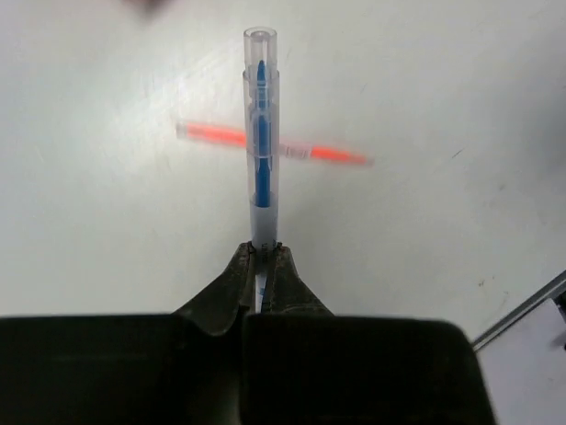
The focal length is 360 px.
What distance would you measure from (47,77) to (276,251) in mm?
222

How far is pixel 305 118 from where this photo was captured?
0.894 feet

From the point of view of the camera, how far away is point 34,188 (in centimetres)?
25.6

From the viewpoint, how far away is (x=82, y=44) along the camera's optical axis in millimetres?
243

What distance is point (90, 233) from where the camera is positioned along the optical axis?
0.27m

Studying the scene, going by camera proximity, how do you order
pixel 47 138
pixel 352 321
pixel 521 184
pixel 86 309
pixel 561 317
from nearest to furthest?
pixel 352 321 → pixel 47 138 → pixel 86 309 → pixel 521 184 → pixel 561 317

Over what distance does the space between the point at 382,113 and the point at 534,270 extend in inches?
8.06

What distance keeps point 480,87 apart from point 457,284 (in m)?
0.17

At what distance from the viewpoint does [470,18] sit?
275mm

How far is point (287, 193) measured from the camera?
282mm

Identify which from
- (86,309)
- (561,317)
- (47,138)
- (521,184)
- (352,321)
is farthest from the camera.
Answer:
(561,317)

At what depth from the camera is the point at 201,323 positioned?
70 mm

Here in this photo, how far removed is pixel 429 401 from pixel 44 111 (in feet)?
0.97

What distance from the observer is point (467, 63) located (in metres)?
0.28

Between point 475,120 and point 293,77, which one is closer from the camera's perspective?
point 293,77

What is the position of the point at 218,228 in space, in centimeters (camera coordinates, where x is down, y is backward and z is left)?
(1.2, -27.9, 5.0)

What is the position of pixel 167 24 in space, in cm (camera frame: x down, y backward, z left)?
(-13.0, -24.8, 8.0)

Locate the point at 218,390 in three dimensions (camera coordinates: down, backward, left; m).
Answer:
(0.030, -0.060, 0.011)

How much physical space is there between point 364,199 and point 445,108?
0.10 metres

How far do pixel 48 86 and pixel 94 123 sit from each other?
0.124ft

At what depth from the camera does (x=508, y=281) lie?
0.33 m

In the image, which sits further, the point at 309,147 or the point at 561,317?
the point at 561,317

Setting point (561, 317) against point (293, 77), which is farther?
point (561, 317)
